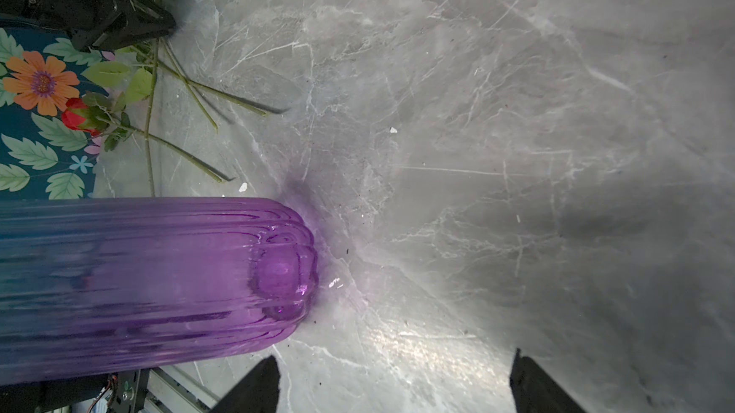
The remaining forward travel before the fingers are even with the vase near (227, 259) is 8.1 cm.
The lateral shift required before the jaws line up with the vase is 10.1 cm to the left.
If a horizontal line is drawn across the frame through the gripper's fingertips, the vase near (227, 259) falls above it.
